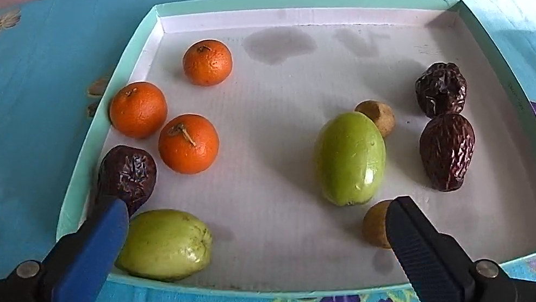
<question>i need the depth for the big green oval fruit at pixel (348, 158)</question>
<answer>15.9 cm</answer>
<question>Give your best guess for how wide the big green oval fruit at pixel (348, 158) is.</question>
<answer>3.8 cm</answer>
